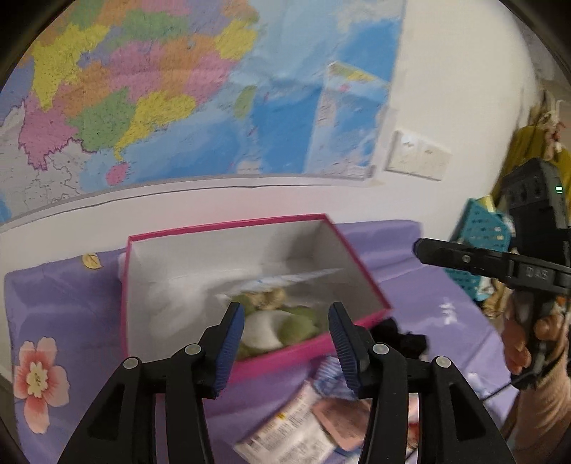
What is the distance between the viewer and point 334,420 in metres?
0.185

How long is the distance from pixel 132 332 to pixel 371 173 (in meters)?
0.445

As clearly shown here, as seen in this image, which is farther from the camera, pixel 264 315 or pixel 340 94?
pixel 340 94

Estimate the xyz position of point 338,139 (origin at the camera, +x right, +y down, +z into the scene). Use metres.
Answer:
(0.081, -0.175, 0.309)

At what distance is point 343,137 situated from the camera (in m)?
0.310

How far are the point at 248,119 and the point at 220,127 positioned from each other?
0.037 meters

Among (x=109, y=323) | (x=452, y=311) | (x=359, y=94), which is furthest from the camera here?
(x=452, y=311)

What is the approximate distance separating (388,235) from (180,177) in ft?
1.459

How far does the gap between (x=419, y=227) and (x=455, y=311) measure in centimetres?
26.3

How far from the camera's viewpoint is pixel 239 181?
0.982 feet

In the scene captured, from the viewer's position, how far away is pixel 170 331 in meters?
0.248

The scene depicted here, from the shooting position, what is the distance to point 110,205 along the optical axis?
232mm

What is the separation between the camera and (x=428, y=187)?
47.7 centimetres

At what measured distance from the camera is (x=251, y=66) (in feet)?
0.643

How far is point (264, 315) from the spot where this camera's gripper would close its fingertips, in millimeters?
77

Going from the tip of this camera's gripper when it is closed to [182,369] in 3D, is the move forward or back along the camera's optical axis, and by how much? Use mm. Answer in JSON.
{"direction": "back", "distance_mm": 68}

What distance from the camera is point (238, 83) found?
0.677ft

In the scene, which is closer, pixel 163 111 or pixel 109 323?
pixel 163 111

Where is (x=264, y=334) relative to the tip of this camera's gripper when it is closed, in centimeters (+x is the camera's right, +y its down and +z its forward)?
(-1.9, 4.0, 5.4)

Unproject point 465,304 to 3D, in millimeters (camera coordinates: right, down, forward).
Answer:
(415, 125, 374)

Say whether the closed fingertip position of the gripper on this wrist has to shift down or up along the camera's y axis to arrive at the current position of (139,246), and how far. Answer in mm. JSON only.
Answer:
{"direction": "up", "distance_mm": 39}

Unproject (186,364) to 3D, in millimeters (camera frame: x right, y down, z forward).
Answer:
(-36, 41, 65)

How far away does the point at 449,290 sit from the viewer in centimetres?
40.6

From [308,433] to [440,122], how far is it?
61.8 centimetres

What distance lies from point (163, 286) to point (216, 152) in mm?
208

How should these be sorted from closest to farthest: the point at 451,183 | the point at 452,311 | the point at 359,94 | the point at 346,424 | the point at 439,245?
1. the point at 439,245
2. the point at 346,424
3. the point at 359,94
4. the point at 452,311
5. the point at 451,183

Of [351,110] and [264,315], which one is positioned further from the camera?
[351,110]
